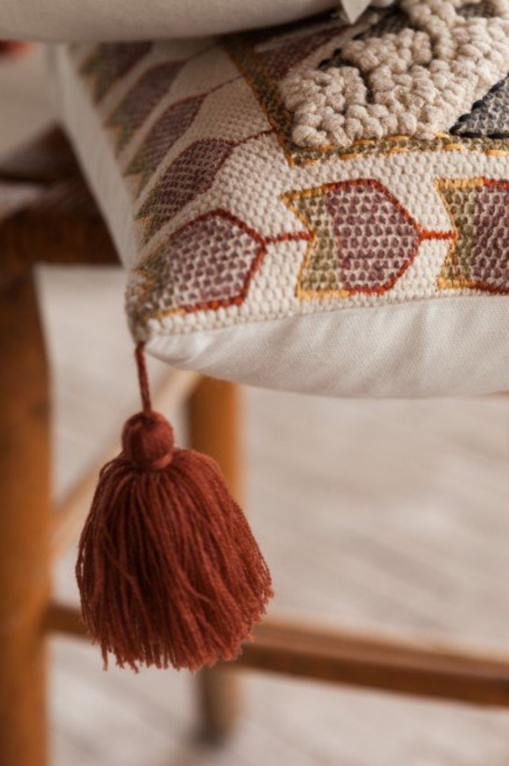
Query: Compute the depth of the tassel head knot at pixel (148, 441) in camera coordinates. Reply in plain English.
Result: The estimated depth of the tassel head knot at pixel (148, 441) from the camera is 60 cm.
Query: Give me the direct distance from the wooden chair leg at pixel (227, 451) to the spot at pixel (85, 237). Reply in plain English.
Result: The vector from the wooden chair leg at pixel (227, 451) to the spot at pixel (85, 237) has a length of 38 cm.
Query: Based on this photo, what's the distance between the rust red tassel at pixel (168, 555) and the tassel head knot at pixel (148, 441)? Reply in plain English.
Result: The actual distance between the rust red tassel at pixel (168, 555) and the tassel head knot at pixel (148, 441) is close to 4 cm.
